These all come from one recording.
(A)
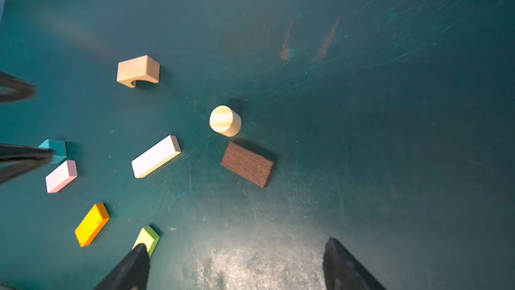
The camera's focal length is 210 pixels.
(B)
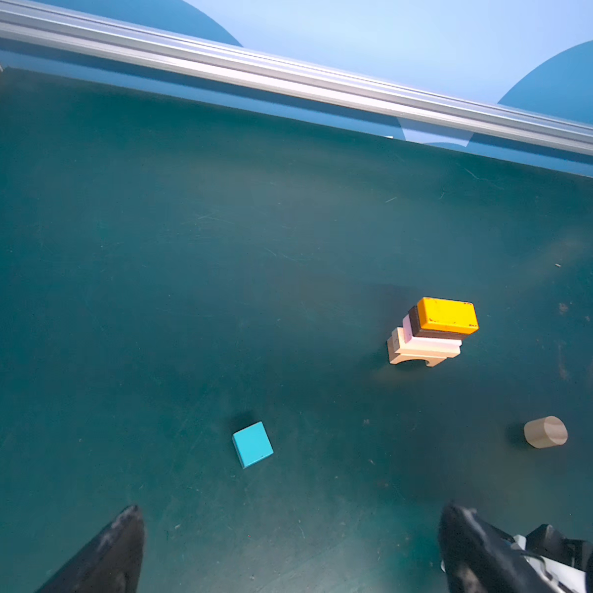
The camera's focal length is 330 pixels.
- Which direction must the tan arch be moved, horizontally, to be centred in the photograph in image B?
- Left.
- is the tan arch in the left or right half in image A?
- Left.
